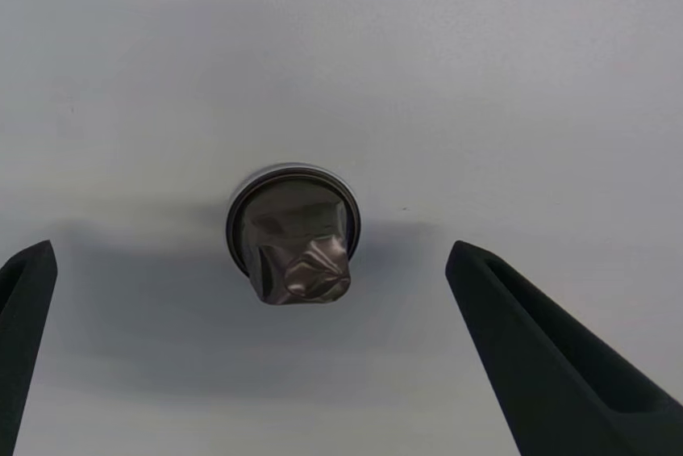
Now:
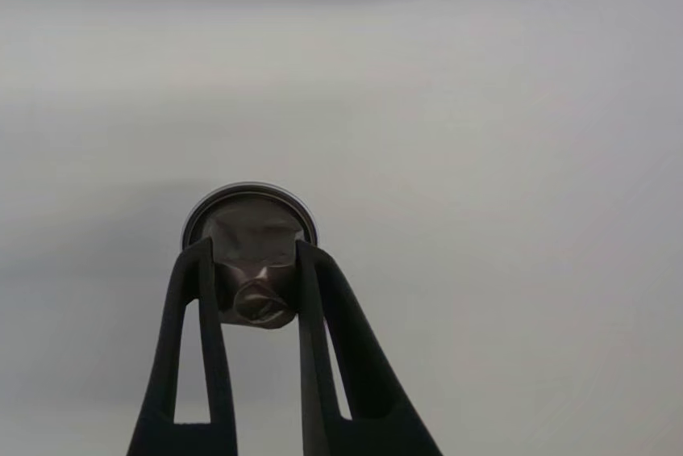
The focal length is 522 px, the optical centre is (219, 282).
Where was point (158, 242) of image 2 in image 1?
[335, 135]
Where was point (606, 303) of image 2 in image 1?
out of view
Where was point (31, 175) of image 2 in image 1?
[165, 6]
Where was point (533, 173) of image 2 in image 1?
out of view
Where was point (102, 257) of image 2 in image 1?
[250, 148]
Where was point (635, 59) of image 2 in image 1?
out of view
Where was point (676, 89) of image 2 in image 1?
out of view
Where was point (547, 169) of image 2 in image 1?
out of view
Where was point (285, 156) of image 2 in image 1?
[560, 19]
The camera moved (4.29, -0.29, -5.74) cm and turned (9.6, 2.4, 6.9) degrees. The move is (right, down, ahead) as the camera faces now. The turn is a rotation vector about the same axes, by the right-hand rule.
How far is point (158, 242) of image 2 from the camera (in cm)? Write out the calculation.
Same point in image 1: (335, 135)
Lens distortion: small
Without the rotation = (335, 135) rotated by (-9.6, -2.4, -6.9) degrees = (296, 216)
Parallax in x = 296 - 158 = 138 px
Pixels from centre = 296 - 219 = 77 px
Depth = (focal length * move right - pixels from centre * move ahead) / parallax = (522 * 4.29 - 77 * (-5.74)) / 138 = (2239.38 - (-441.98)) / 138 = 2681.36 / 138 = 19.4 cm
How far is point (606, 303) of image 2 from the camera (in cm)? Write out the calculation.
Same point in image 1: out of view, so can't triangulate
Depth ≈ 21.1 cm
